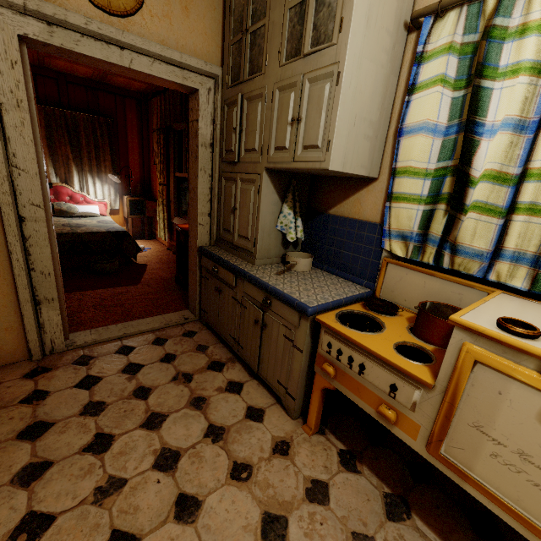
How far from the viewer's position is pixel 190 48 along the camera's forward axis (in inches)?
82.4

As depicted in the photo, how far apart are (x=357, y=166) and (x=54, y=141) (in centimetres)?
573

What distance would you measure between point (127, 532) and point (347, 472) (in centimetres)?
107

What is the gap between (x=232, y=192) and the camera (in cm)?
230

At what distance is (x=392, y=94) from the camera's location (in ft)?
5.31

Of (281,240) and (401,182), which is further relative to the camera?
(281,240)

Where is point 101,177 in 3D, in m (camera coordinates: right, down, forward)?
(-3.39, -1.85, 5.41)

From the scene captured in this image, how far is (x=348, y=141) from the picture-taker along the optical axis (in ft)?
4.96

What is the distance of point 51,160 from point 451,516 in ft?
22.4

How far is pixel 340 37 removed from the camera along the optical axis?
1345mm

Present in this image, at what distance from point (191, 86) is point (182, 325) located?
2123 mm

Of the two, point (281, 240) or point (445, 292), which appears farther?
point (281, 240)

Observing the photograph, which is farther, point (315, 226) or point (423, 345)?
point (315, 226)

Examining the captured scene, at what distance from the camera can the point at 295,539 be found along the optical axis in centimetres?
116

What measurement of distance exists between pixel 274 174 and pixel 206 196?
80 cm

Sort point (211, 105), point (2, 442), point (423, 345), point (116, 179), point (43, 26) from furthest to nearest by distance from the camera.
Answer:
point (116, 179)
point (211, 105)
point (43, 26)
point (2, 442)
point (423, 345)

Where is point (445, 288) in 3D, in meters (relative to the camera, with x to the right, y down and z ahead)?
(0.97, 0.10, 1.50)

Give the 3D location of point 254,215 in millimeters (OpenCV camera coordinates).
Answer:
(-127, -428, 2090)

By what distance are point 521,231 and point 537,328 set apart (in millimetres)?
548

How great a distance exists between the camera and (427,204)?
1.52m

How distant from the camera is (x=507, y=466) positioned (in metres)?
0.88

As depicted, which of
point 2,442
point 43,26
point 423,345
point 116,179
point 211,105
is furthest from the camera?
point 116,179

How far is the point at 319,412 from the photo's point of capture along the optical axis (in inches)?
64.4
